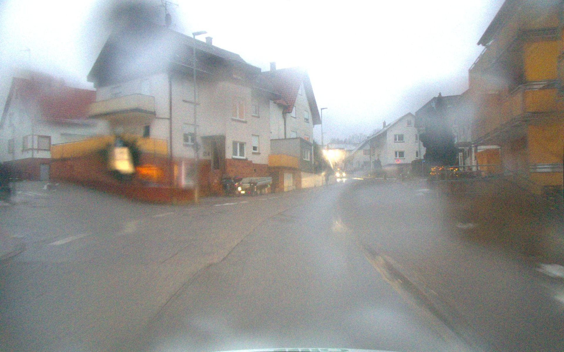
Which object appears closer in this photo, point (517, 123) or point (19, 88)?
point (517, 123)

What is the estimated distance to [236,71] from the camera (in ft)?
112

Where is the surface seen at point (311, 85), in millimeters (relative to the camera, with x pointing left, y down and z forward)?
(-2911, -9823, 55875)

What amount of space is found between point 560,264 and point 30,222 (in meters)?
12.4

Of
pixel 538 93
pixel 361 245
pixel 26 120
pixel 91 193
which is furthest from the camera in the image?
pixel 26 120

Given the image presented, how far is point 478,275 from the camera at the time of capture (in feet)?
21.9

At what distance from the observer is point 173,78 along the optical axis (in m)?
30.9

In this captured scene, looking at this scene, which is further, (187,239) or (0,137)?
(0,137)

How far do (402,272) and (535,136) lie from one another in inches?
480

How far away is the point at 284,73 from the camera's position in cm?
5490

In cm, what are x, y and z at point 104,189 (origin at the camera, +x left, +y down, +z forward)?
(891, 78, 2319)

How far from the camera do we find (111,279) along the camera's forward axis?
6.80 meters

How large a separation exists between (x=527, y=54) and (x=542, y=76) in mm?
919

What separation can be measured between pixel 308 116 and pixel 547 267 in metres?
50.7

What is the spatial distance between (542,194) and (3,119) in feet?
169

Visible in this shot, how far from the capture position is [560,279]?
6.13 m

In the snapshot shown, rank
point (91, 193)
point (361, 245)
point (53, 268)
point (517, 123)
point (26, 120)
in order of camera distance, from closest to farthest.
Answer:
1. point (53, 268)
2. point (361, 245)
3. point (517, 123)
4. point (91, 193)
5. point (26, 120)

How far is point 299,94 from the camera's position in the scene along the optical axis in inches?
2148

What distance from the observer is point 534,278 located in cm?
623

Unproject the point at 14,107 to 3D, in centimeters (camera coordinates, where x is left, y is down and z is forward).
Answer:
(2835, -651, 4948)

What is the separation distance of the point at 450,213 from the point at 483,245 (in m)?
4.61

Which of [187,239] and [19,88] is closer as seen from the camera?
[187,239]

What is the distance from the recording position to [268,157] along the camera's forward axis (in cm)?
3932
